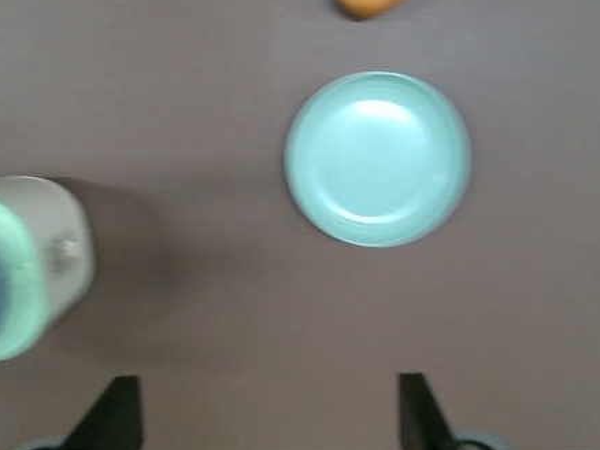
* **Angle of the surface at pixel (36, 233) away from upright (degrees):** 5 deg
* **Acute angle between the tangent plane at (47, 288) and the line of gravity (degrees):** 3 deg
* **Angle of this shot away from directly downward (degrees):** 13 deg
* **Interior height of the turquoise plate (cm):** 1.5 cm
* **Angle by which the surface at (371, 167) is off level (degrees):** 1 deg
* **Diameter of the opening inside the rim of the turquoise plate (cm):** 18.7 cm
